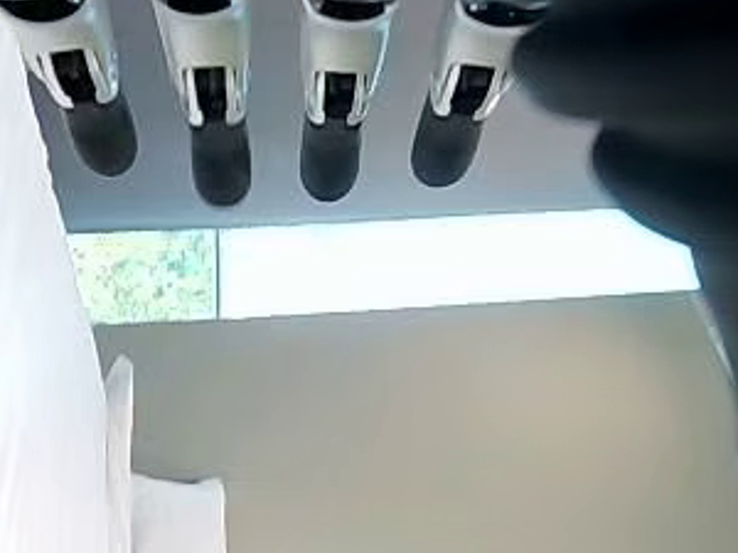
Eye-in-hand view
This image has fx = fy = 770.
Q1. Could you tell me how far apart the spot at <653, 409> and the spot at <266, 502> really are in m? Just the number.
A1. 0.78

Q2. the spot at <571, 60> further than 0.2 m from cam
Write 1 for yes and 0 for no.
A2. 0

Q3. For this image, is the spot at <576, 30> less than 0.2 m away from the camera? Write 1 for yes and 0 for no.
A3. 1

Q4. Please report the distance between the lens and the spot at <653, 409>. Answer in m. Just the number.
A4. 1.52

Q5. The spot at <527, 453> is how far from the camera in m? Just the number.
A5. 1.43

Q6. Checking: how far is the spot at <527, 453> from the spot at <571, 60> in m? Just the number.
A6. 1.43

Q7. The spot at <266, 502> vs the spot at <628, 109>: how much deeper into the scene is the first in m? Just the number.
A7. 1.25

